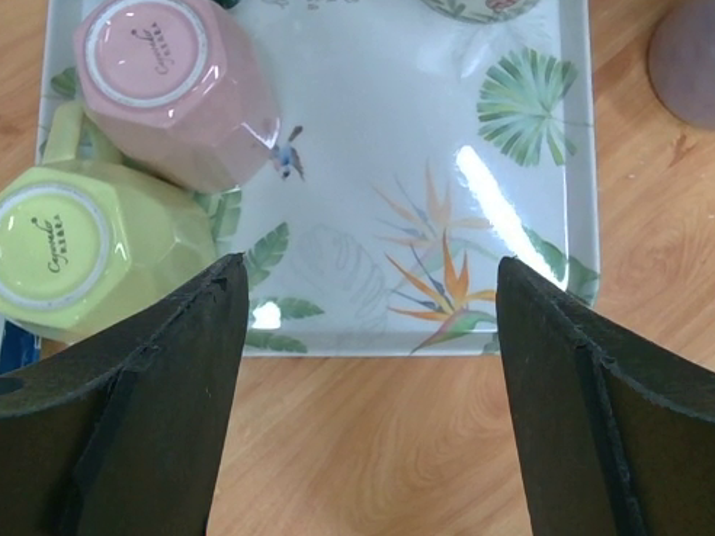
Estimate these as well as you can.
1. If every pixel's x were replaced by width minus x, which side would the pink mug @ (182, 109) land on, left or right?
Right
2. Which half of the picture (left or right) would you mask so that the yellow-green mug @ (93, 241) disappears?
Left
